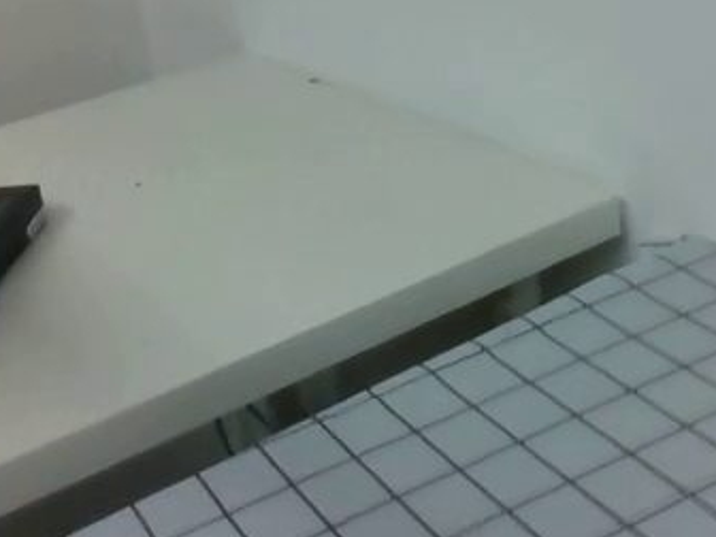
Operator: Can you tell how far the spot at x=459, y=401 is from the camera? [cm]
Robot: 63.2 cm
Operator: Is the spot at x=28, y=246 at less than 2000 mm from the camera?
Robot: Yes
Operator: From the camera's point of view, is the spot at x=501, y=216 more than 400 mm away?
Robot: Yes
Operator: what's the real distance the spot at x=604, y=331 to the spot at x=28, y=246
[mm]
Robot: 393 mm
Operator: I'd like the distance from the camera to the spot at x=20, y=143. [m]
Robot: 1.027 m
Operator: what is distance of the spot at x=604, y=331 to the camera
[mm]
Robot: 667 mm
